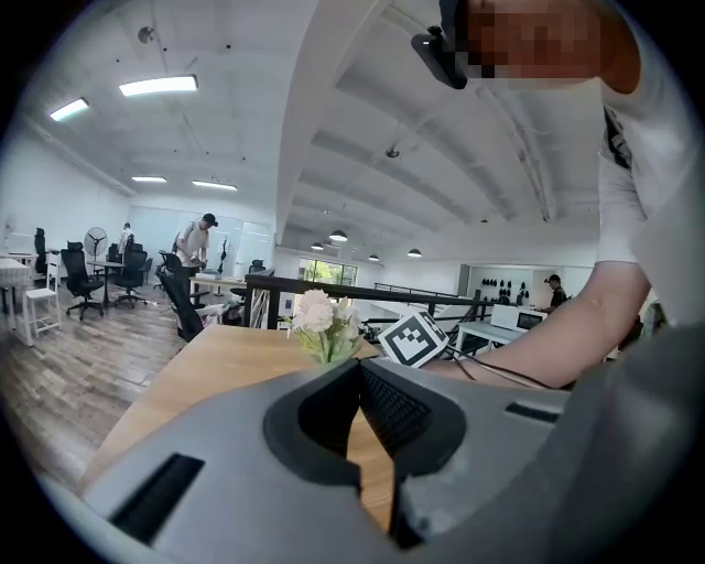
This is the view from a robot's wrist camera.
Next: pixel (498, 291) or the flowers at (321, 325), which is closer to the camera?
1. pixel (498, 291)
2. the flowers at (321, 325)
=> 2.
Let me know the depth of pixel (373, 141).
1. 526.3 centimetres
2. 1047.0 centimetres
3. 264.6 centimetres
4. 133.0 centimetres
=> 3.
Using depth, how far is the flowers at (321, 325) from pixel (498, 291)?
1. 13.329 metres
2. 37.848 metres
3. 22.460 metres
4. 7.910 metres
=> 4.
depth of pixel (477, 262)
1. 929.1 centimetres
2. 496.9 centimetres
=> 2.
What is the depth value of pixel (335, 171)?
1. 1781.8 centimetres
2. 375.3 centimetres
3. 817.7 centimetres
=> 2.
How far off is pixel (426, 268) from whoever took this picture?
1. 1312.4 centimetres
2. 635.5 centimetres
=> 2.
